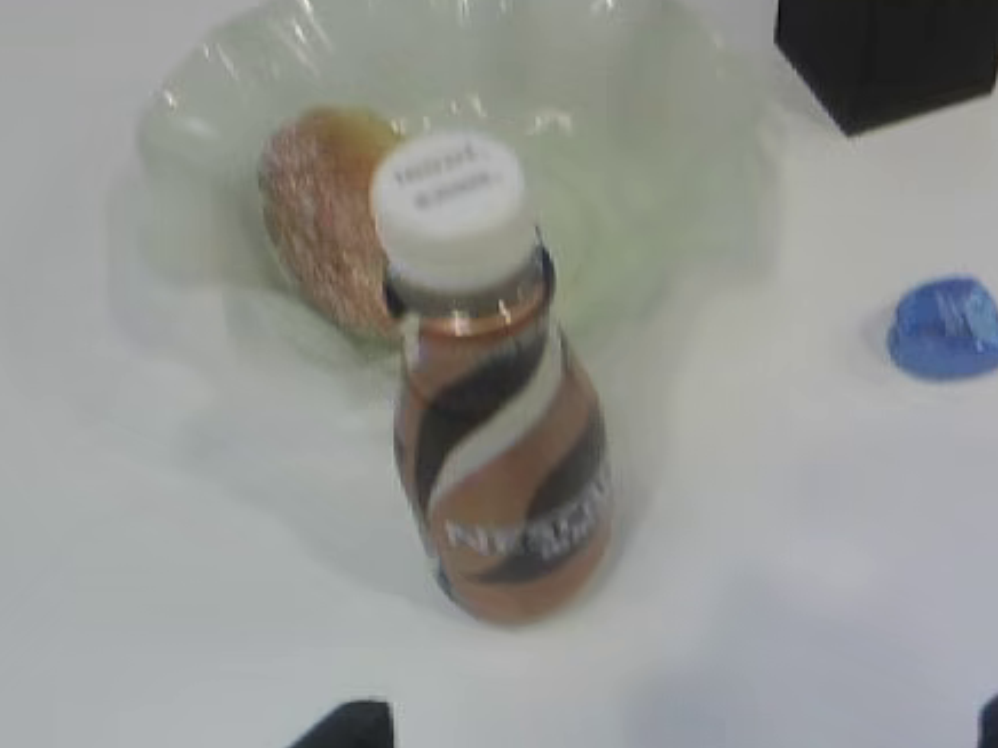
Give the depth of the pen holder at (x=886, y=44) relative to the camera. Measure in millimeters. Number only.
444
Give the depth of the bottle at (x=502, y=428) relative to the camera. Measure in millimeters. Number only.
268
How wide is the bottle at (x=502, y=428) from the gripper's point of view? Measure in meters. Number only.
0.043
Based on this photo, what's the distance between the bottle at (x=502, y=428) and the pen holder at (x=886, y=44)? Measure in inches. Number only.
10.6
